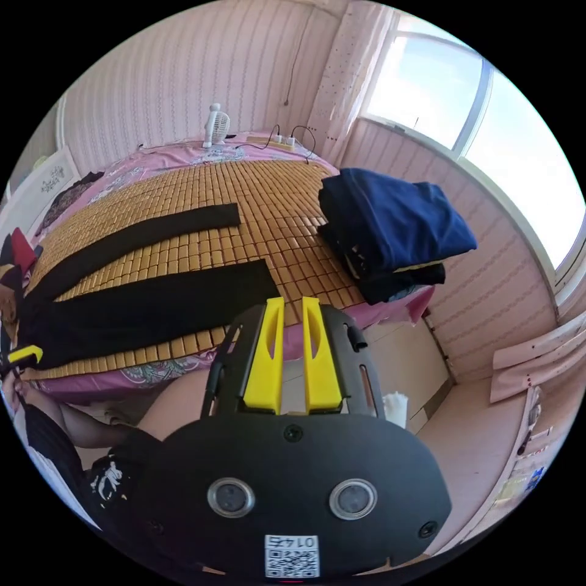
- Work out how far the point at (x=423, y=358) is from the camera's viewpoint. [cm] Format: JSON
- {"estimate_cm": 81.8}
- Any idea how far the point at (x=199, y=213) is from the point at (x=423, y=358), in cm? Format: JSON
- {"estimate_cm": 125.0}
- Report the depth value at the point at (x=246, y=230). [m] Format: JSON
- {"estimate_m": 0.349}
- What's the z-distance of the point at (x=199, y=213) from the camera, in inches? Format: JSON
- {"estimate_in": 13.9}
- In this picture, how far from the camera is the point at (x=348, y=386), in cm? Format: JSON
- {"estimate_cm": 6.1}
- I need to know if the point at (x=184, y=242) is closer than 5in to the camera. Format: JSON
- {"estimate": false}
